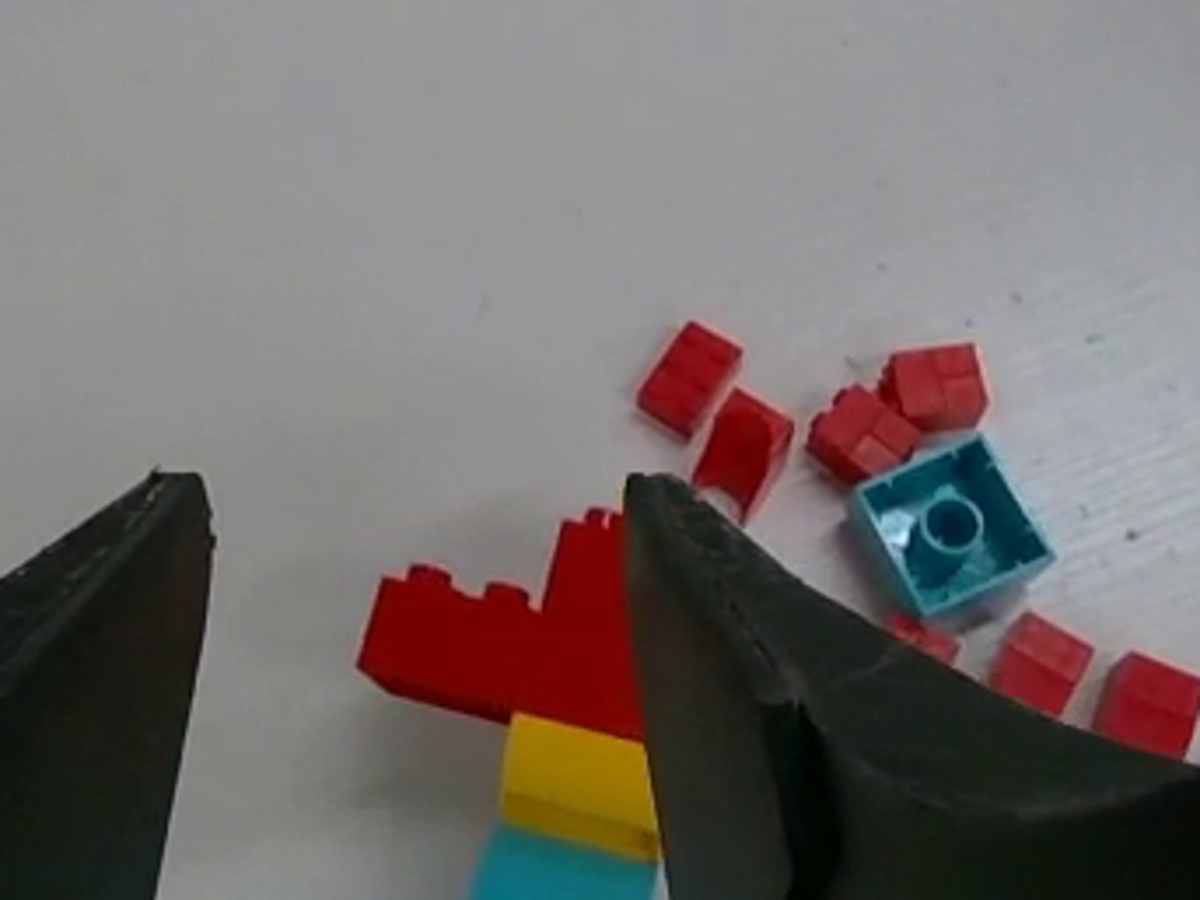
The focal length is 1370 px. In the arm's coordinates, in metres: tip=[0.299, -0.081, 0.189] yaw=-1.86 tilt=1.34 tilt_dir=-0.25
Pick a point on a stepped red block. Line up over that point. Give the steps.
Stepped red block: at (1152, 702)
Spot straight below the gripper: (525, 710)
Gap right in the picture: about 0.125 m
Gap up in the picture: about 0.006 m
Picture right, in the arm's axes = (cos(yaw), sin(yaw)) = (cos(-1.86), sin(-1.86)) = (-0.285, -0.958)
Picture up, in the arm's axes = (-sin(yaw), cos(yaw)) = (0.958, -0.285)
Move = gap right * picture right + gap up * picture up = 0.125 * (-0.285, -0.958) + 0.006 * (0.958, -0.285) = (-0.030, -0.121) m
Target = tip + move = (0.299, -0.081) + (-0.030, -0.121) = (0.269, -0.202) m
Length of the move = sqrt((-0.030)^2 + (-0.121)^2) = 0.125 m
Already lined up (within 0.02 m)? 0.125 >= 0.02, so no
